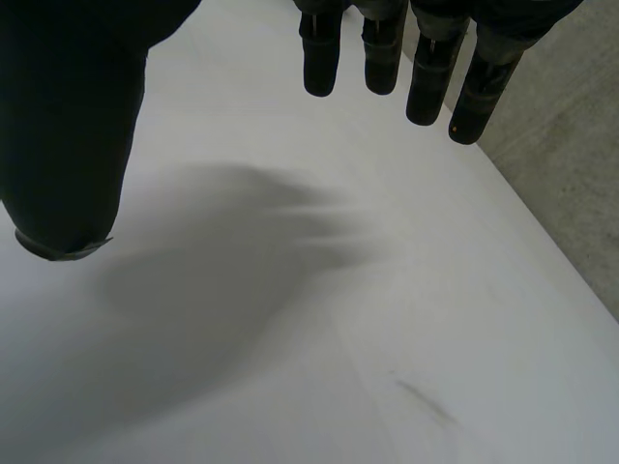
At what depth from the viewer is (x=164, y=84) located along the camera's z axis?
0.742 feet

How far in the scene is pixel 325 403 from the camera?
0.164m

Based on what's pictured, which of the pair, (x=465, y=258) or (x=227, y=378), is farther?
(x=465, y=258)

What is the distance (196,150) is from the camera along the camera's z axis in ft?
0.684

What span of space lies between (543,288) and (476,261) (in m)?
0.132

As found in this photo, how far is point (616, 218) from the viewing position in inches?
21.13

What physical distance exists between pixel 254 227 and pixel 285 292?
0.038 meters

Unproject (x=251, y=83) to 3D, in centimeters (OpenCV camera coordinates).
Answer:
(-4.1, -11.0, 28.8)

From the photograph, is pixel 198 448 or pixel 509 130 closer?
pixel 198 448

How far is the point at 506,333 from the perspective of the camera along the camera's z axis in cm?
29.6

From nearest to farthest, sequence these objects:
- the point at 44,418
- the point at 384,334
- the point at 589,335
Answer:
the point at 44,418
the point at 384,334
the point at 589,335

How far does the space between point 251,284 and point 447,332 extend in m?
0.144

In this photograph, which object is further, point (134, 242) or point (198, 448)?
point (134, 242)

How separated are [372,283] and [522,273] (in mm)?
255

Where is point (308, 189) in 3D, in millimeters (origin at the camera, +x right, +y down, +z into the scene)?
(1, -25, 250)

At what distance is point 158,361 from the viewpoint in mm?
134

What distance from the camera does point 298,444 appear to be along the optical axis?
146 millimetres

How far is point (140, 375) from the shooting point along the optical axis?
127 mm

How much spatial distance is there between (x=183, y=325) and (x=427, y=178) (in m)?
0.312

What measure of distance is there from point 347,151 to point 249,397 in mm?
222

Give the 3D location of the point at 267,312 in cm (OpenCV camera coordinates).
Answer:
(-1.8, 3.8, 17.4)

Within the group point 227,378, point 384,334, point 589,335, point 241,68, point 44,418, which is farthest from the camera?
point 589,335

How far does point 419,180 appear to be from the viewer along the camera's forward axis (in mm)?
376
